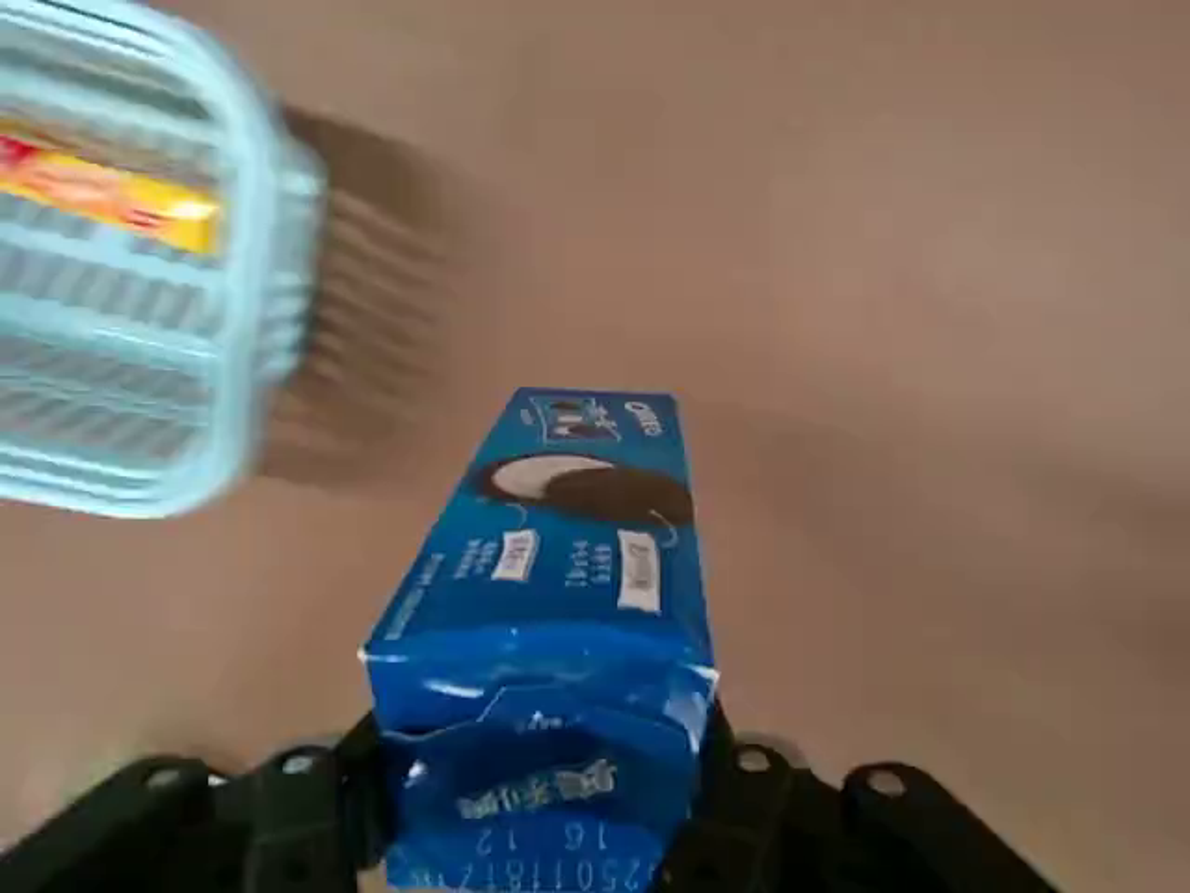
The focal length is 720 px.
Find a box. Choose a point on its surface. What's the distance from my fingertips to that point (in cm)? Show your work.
Where the fingertips would meet: at (560, 691), depth ≈ 15.6 cm
Box: at (543, 678), depth ≈ 10.8 cm
Forward = object depth − fingertip depth = 10.8 − 15.6 = -4.8 cm
Right of the fingertips ≈ 0.0 cm
Down from the fingertips ≈ -1.8 cm
Total distance = √(forward² + right² + down²) = √((-4.8)² + 0.0² + (-1.8)²) = 5.1 cm
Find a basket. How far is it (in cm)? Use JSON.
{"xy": [145, 352], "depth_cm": 49.9}
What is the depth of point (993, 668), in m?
0.641
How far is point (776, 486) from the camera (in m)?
0.570
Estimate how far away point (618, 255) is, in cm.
50.6
